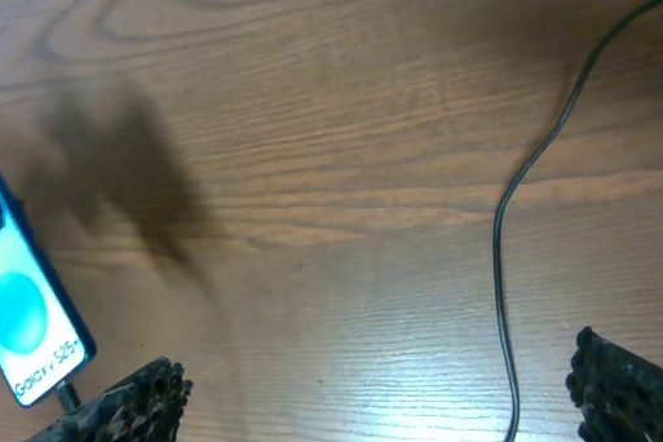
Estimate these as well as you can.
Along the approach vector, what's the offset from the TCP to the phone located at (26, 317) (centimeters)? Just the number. 14.3
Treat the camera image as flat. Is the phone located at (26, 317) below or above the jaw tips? above
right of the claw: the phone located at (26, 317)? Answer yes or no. no
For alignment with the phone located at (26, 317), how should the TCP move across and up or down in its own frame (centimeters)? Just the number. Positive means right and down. (-21.2, 8.8)
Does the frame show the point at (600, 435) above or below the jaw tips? below
